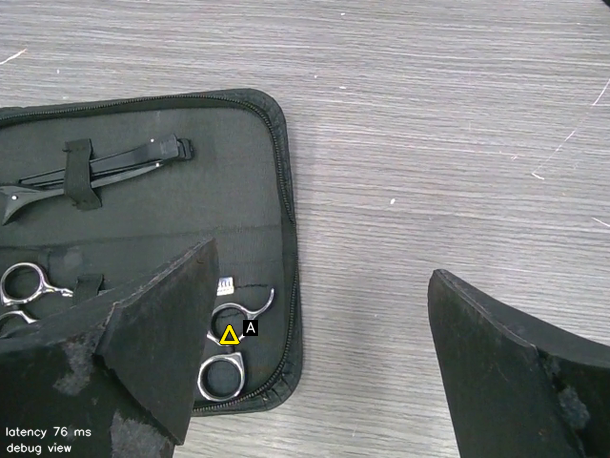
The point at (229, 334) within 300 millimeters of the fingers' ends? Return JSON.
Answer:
{"result": true}
